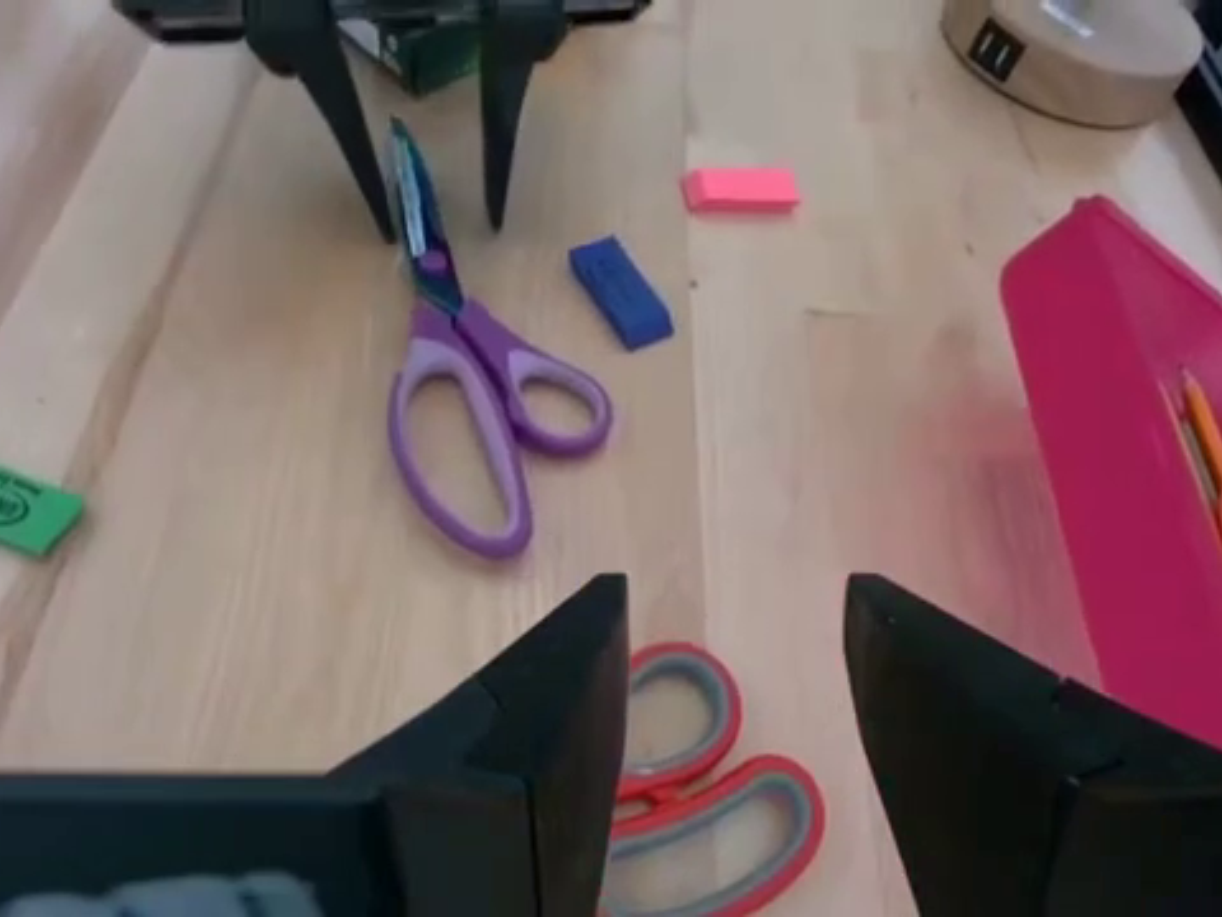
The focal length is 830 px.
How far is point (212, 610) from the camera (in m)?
0.233
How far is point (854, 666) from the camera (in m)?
0.101
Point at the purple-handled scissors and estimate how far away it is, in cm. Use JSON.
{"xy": [467, 347], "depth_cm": 28.9}
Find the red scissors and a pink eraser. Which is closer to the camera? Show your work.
Red scissors: pixel (655, 780), depth ≈ 22.2 cm
Pink eraser: pixel (721, 189), depth ≈ 35.7 cm
Depths: 22.2 < 35.7
Answer: red scissors
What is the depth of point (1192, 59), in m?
0.445
